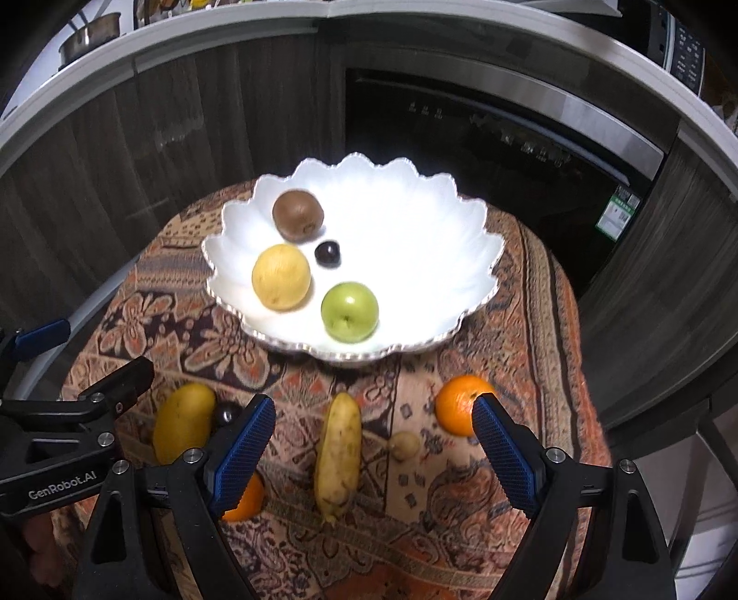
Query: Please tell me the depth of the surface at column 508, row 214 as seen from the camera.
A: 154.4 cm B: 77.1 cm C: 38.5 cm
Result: C
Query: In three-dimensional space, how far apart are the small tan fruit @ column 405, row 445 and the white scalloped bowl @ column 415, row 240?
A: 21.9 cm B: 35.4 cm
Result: A
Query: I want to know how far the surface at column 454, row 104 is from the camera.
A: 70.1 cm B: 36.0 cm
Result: B
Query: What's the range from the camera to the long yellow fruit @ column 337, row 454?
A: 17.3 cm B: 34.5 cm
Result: A
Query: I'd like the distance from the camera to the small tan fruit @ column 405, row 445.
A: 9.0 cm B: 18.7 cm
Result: B
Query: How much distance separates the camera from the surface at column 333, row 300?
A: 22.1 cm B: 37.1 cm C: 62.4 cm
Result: A
